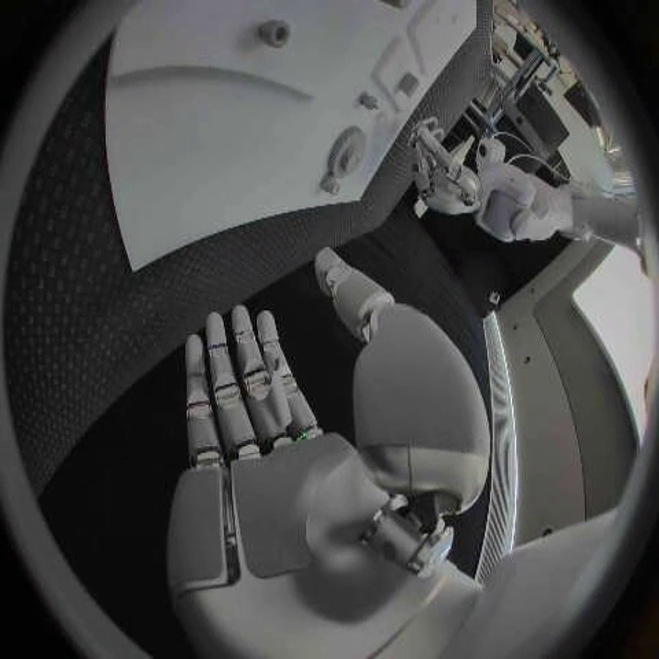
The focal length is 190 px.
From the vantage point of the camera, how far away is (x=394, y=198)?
582 millimetres

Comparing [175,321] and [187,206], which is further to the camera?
[175,321]

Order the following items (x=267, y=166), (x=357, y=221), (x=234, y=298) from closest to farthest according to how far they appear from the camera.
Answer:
(x=267, y=166) → (x=234, y=298) → (x=357, y=221)

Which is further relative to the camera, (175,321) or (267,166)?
(175,321)

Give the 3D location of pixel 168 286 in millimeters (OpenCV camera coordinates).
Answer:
(-156, -34, 143)

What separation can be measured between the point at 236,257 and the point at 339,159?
0.160 metres

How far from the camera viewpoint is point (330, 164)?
194 millimetres

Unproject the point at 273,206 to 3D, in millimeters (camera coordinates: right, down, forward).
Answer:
(-58, -111, 187)

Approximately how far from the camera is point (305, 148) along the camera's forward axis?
6.04 inches

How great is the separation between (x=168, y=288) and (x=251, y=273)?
0.129 metres

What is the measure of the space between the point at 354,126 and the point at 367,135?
44 millimetres

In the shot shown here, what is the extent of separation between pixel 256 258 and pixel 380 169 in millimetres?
306

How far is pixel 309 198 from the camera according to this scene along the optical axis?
225 millimetres

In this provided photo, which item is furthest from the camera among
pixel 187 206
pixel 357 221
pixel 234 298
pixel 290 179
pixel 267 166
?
pixel 357 221

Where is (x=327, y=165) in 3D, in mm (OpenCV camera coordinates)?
(4, -164, 197)

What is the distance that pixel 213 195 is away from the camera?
11.9 centimetres

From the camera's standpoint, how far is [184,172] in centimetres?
8.6

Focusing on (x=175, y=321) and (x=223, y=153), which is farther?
(x=175, y=321)

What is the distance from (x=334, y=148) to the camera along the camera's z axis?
7.06 inches

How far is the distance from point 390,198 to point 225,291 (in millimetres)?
570

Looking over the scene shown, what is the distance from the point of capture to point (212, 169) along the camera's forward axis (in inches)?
4.00

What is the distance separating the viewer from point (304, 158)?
0.534 ft

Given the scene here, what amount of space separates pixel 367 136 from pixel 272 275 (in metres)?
0.236
